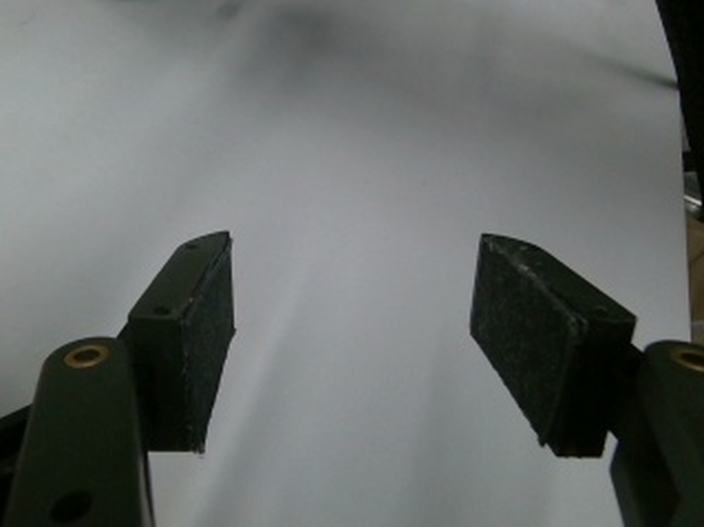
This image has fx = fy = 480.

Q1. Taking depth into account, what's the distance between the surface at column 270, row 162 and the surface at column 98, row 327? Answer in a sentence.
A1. I'd say 10.2 cm.

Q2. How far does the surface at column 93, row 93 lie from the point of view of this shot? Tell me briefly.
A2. Depth: 20.7 cm.

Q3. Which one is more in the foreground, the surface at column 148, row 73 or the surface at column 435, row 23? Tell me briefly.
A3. Looks like the surface at column 148, row 73.

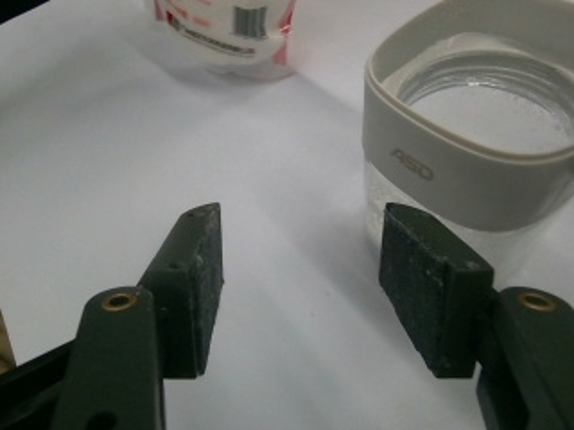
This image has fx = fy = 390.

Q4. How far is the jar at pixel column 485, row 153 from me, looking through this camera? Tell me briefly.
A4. Depth: 10.8 cm.

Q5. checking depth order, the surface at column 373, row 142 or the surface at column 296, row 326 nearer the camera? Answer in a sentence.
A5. The surface at column 373, row 142 is the nearer one.

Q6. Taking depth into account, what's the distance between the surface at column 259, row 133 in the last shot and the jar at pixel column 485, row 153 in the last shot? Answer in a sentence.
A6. I get 18.4 cm.

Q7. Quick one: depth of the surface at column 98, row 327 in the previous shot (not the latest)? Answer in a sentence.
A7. It's roughly 16.1 cm from the lens.

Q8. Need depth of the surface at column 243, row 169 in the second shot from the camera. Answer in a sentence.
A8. The surface at column 243, row 169 in the second shot sits about 25.6 cm away.

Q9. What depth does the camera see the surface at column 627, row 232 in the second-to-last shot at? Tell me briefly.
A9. Estimated at 25.9 cm.

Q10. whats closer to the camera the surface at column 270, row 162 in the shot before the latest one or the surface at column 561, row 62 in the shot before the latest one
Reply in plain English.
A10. Closer: the surface at column 270, row 162 in the shot before the latest one

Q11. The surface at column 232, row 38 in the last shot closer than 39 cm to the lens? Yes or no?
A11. yes

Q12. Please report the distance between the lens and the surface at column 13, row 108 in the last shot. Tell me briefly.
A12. 34.4 cm.

